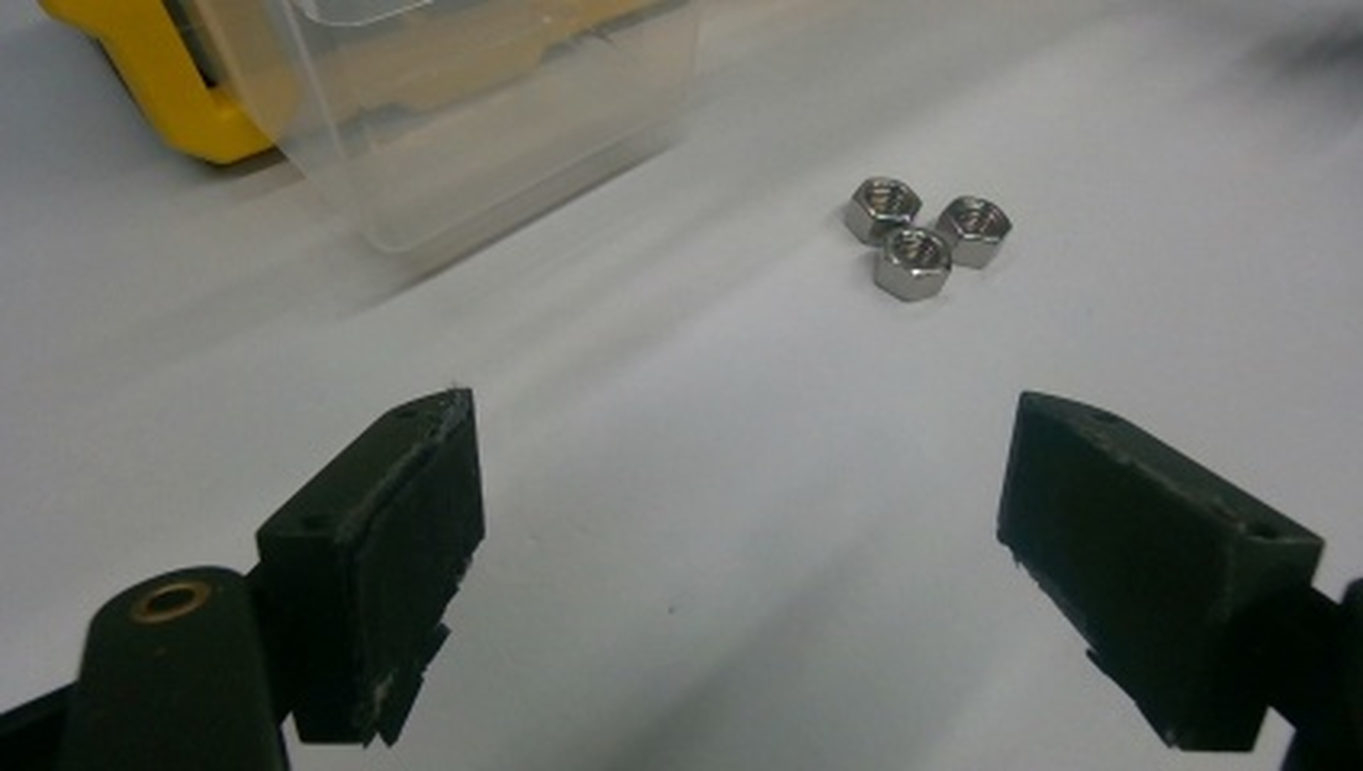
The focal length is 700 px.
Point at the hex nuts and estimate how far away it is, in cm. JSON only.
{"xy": [924, 239], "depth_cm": 22.5}
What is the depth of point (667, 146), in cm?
26.4
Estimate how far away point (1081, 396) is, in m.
0.21
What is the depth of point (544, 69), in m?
0.19
